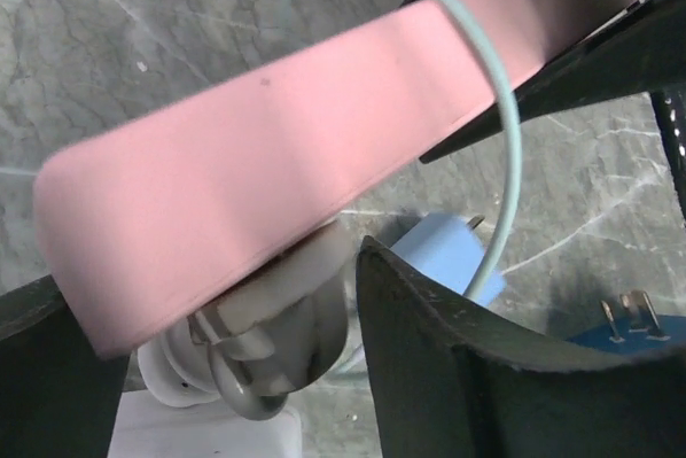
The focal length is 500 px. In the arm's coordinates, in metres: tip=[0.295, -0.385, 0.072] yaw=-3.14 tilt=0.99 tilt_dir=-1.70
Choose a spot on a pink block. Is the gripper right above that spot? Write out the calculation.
Pink block: pixel (177, 200)
Going straight down, the gripper lands at: (251, 243)
Offset right in the picture ≈ -0.024 m
Offset up in the picture ≈ 0.008 m
Picture right, in the arm's axes = (cos(yaw), sin(yaw)) = (cos(-3.14), sin(-3.14)) = (-1.000, -0.002)
Picture up, in the arm's axes = (-sin(yaw), cos(yaw)) = (0.002, -1.000)
Move = offset right × picture right + offset up × picture up = -0.024 × (-1.000, -0.002) + 0.008 × (0.002, -1.000) = (0.024, -0.008) m
New position = tip + move = (0.295, -0.385) + (0.024, -0.008) = (0.319, -0.393) m
Length of the move = √(0.024² + (-0.008)²) = 0.025 m
Lined up (within 0.02 m)? 0.025 ≥ 0.02, so no
